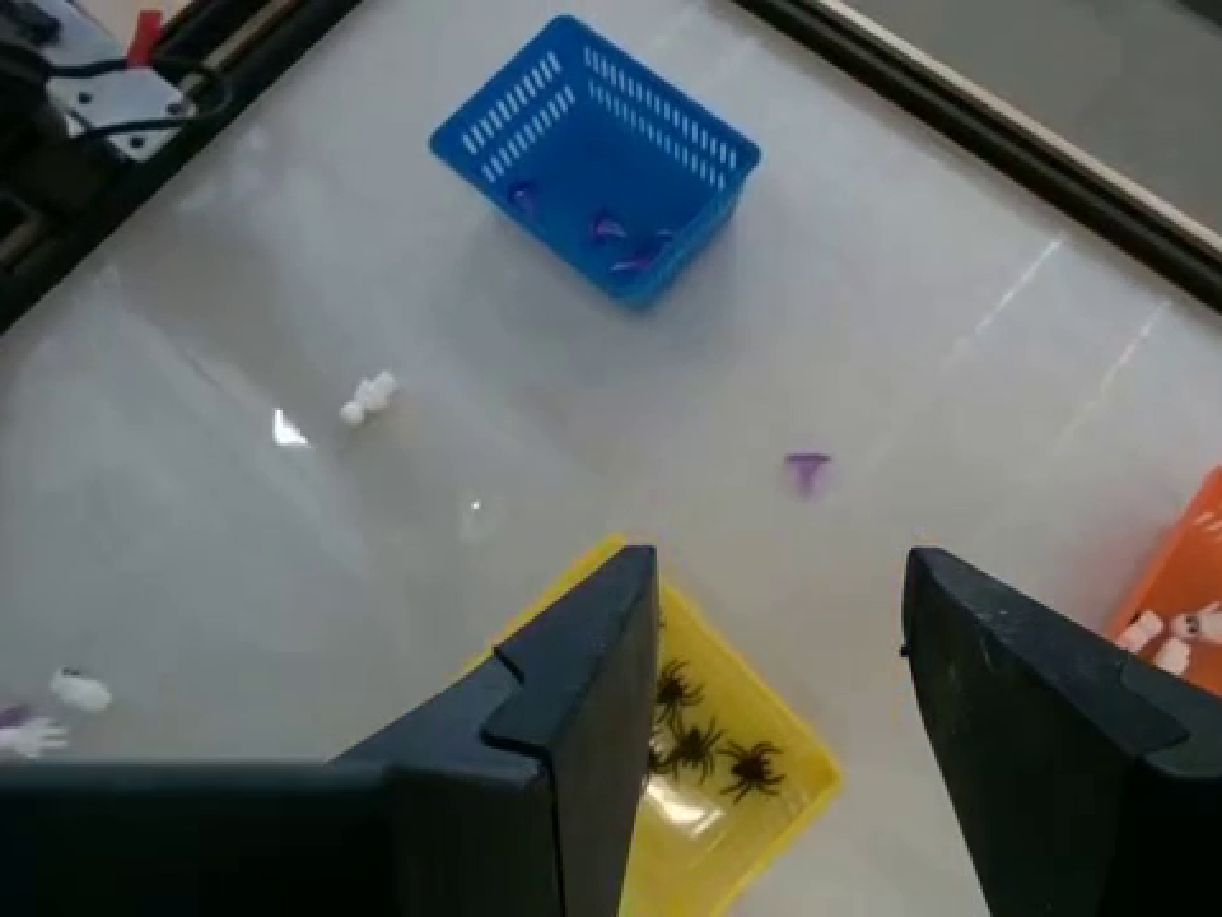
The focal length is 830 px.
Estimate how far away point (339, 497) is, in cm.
46.0
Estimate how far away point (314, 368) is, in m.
0.483
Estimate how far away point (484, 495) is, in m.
0.455
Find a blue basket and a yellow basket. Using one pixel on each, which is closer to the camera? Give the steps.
Blue basket: at (602, 156), depth ≈ 50.4 cm
Yellow basket: at (709, 841), depth ≈ 39.5 cm
Depths: 39.5 < 50.4
Closer: yellow basket
